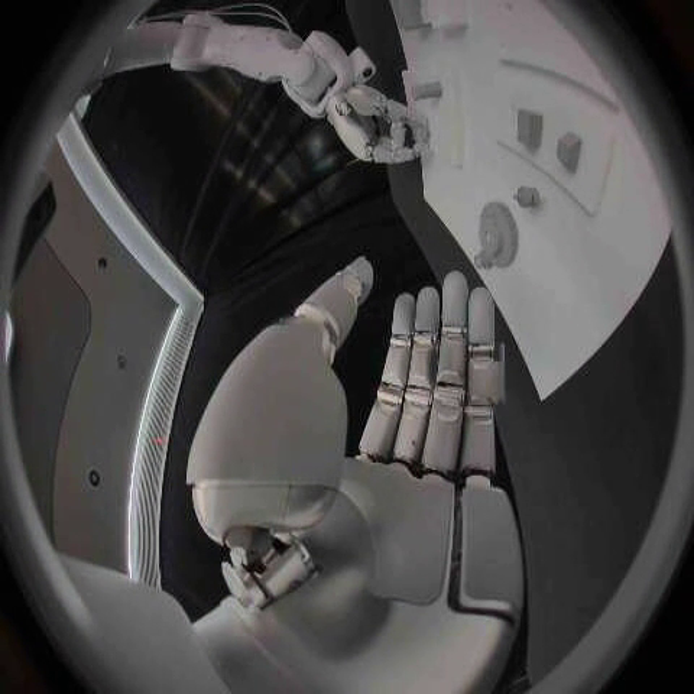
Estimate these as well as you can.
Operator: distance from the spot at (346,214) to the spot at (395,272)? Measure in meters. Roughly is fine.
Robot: about 0.53 m
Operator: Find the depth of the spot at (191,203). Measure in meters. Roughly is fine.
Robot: about 0.99 m
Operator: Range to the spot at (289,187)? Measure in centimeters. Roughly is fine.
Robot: about 99 cm
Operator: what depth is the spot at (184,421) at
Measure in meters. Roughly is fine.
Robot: about 1.07 m
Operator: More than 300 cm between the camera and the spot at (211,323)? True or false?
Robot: false
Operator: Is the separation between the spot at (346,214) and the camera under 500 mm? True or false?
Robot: false
